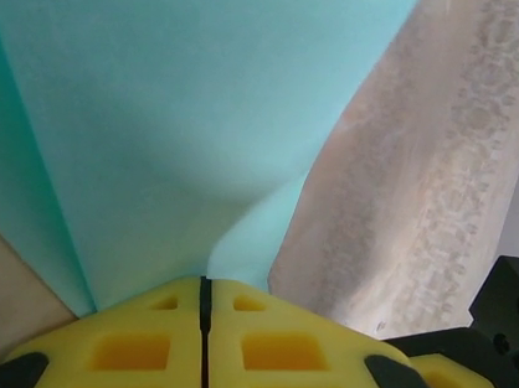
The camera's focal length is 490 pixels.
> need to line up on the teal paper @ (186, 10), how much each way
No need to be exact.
0 cm to the left, then 5 cm up
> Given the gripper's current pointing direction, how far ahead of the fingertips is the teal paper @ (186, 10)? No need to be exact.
1 cm
